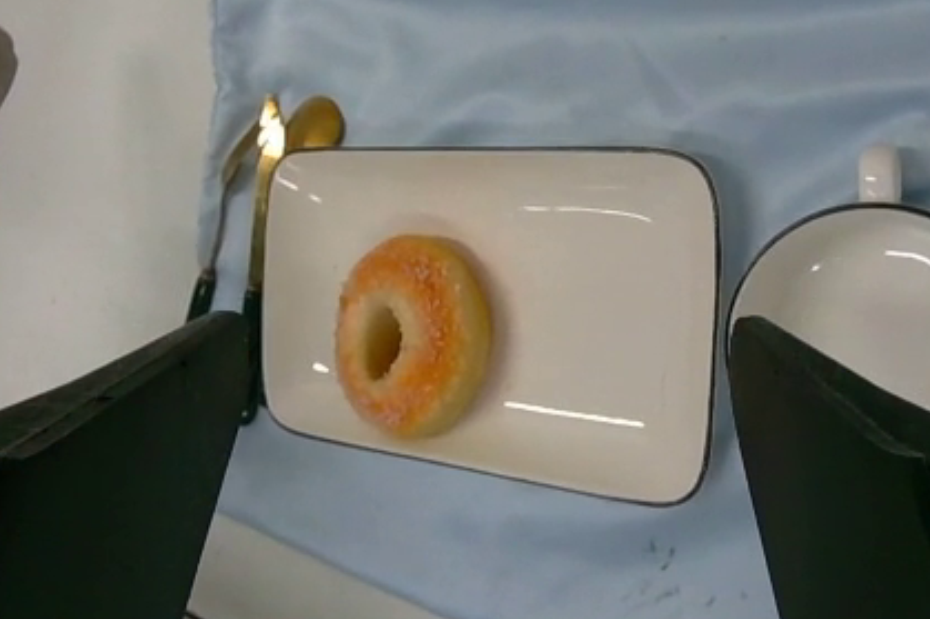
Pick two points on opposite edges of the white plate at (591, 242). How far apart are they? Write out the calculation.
True size ≈ 15.3 cm
Opposite edges: (483, 470), (498, 151)
Size in the image = sqrt((498 - 483)^2 + (470 - 151)^2) = 319 px
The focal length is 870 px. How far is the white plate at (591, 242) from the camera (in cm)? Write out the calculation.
Depth = focal length * true size / size in the image = 870 * 15.3 / 319 = 41.7 cm
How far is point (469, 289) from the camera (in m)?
0.41
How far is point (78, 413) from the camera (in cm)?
9.6
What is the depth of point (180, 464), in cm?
12.0
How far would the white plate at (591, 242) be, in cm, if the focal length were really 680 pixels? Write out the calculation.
Depth = focal length * true size / size in the image = 680 * 15.3 / 319 = 32.6 cm
